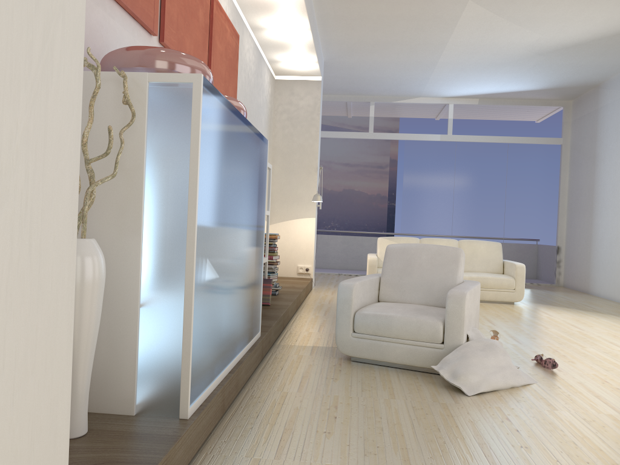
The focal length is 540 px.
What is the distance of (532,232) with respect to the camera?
1045cm

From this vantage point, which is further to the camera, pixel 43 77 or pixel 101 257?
pixel 101 257

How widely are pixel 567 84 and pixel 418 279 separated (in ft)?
22.3

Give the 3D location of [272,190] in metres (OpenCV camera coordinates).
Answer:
(-0.58, -0.65, 8.24)

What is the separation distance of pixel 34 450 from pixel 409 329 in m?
2.90

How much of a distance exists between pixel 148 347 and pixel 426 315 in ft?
6.95

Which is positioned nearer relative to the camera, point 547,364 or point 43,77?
point 43,77

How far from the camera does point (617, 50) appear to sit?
7.46m

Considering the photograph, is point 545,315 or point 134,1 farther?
point 545,315

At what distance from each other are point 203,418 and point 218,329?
0.45 metres

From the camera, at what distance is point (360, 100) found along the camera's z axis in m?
10.7

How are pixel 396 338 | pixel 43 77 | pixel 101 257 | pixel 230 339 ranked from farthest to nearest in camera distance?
pixel 396 338
pixel 230 339
pixel 101 257
pixel 43 77

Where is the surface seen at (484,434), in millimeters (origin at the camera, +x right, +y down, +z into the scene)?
(839, 973, 2588)

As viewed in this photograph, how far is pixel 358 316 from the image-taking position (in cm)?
384

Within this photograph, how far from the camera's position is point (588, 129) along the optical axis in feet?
31.2

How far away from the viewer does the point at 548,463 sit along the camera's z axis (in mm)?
2287

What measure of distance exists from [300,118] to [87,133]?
20.8ft

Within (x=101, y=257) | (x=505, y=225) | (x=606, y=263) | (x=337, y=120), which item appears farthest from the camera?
(x=337, y=120)

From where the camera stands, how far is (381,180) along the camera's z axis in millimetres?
17512

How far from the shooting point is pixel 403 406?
294cm

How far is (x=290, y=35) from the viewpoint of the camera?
6.44 meters

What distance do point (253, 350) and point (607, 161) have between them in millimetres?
7683

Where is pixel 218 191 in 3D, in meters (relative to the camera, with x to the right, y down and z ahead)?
(-0.43, -0.19, 2.49)
